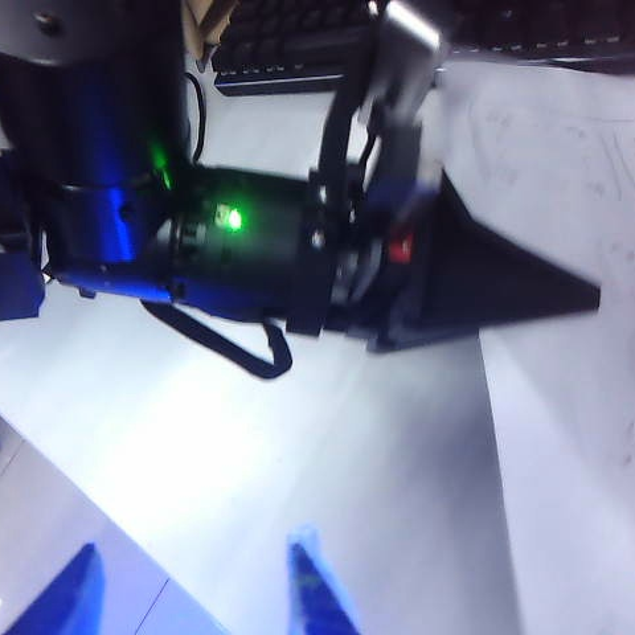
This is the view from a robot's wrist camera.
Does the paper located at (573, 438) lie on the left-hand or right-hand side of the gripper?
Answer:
Confirmed: right.
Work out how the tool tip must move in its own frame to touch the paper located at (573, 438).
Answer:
Shift 14.5 cm right, 9.8 cm down and 13.4 cm forward.
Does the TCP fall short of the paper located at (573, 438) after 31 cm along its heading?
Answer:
no
